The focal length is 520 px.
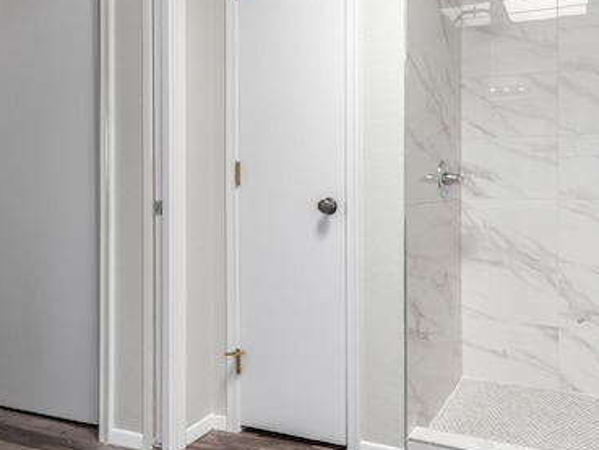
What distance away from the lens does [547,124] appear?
2.32 meters

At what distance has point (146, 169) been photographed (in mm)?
2112

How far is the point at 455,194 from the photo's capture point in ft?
8.08

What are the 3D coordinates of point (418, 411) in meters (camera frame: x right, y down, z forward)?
(0.47, 0.72, 2.02)

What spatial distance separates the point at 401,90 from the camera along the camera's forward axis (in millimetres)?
1815

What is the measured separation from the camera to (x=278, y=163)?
210cm

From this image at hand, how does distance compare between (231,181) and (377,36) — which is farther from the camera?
(231,181)

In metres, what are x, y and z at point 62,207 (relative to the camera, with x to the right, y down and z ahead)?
(-1.00, -0.09, 2.45)

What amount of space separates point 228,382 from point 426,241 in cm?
101

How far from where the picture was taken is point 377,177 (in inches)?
74.8

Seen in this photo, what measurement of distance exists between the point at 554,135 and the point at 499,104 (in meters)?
0.31

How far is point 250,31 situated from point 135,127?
591 mm

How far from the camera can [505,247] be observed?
2.49m

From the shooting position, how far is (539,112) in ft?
7.67

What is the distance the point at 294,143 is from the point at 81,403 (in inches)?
57.3

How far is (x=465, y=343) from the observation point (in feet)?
8.62

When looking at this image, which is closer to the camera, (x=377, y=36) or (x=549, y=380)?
(x=377, y=36)

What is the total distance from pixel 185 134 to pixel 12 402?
1537mm

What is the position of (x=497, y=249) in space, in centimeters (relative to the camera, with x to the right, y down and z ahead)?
(100, 13, 251)

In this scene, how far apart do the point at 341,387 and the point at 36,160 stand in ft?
5.47
